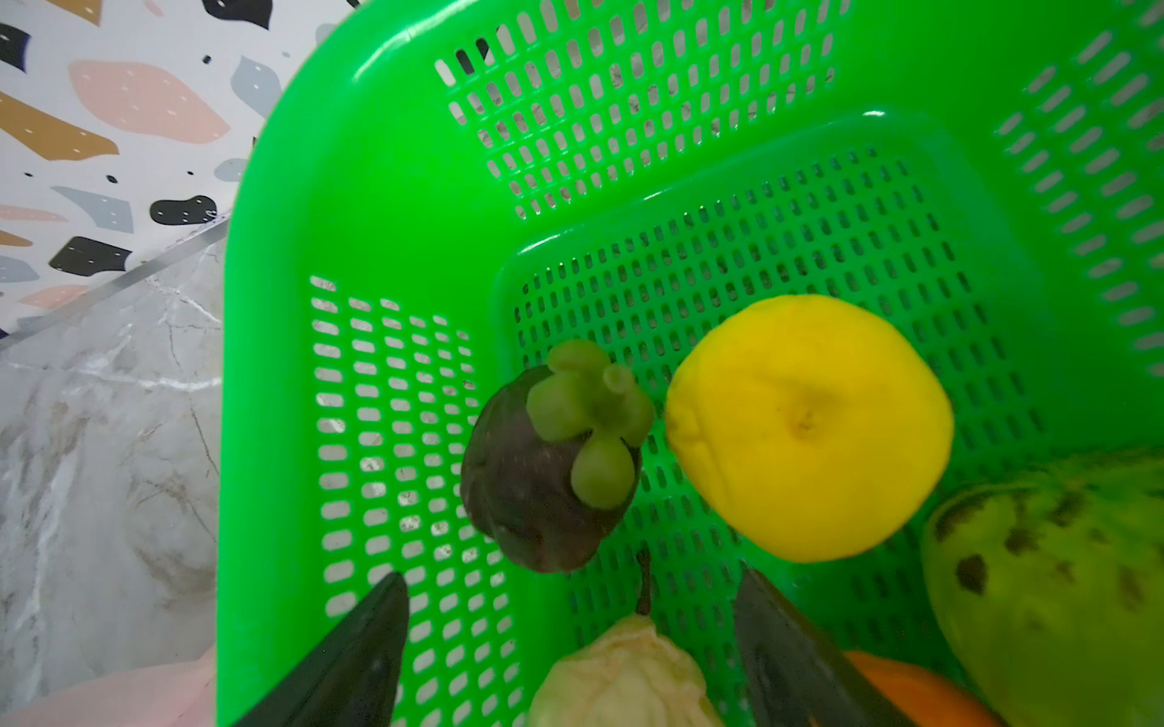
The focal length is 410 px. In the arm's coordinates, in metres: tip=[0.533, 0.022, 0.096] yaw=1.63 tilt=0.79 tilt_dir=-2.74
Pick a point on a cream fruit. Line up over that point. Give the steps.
Cream fruit: pixel (624, 679)
Where the gripper would land: (626, 547)
Gap right in the image ≈ 0.005 m
Gap up in the image ≈ -0.026 m
Image right, in the arm's axes = (cos(yaw), sin(yaw)) = (cos(1.63), sin(1.63)) = (-0.059, 0.998)
Image up, in the arm's axes = (-sin(yaw), cos(yaw)) = (-0.998, -0.059)
Move = gap right × image right + gap up × image up = 0.005 × (-0.059, 0.998) + (-0.026) × (-0.998, -0.059) = (0.026, 0.007) m
Target = tip + move = (0.533, 0.022) + (0.026, 0.007) = (0.559, 0.029) m
Distance to move = √(0.026² + 0.007²) = 0.027 m
Lined up before the move (within 0.02 m)? 0.027 ≥ 0.02, so no
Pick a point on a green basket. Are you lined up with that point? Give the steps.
Green basket: pixel (377, 189)
Where the gripper would land: (626, 547)
Gap right in the image ≈ -0.066 m
Gap up in the image ≈ 0.114 m
Image right, in the arm's axes = (cos(yaw), sin(yaw)) = (cos(1.63), sin(1.63)) = (-0.059, 0.998)
Image up, in the arm's axes = (-sin(yaw), cos(yaw)) = (-0.998, -0.059)
Move = gap right × image right + gap up × image up = -0.066 × (-0.059, 0.998) + 0.114 × (-0.998, -0.059) = (-0.110, -0.073) m
Target = tip + move = (0.533, 0.022) + (-0.110, -0.073) = (0.423, -0.051) m
Distance to move = √((-0.110)² + (-0.073)²) = 0.132 m
Lined up (within 0.02 m)? 0.132 ≥ 0.02, so no
